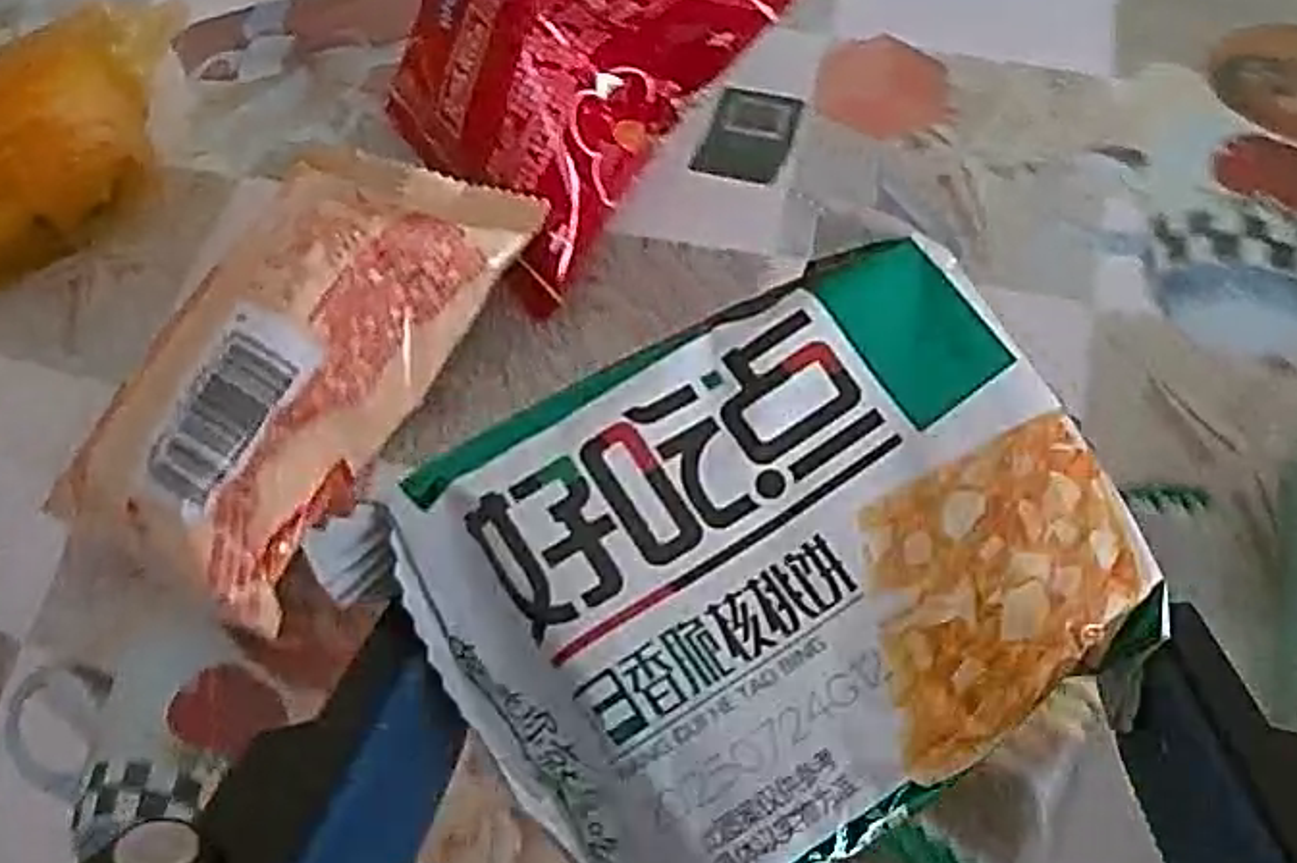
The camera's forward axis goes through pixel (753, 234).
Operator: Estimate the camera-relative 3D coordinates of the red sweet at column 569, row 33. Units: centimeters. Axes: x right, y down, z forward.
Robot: (-4.0, -5.2, 22.4)
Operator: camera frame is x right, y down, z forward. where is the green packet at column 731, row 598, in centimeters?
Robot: (-0.4, 2.6, 10.1)
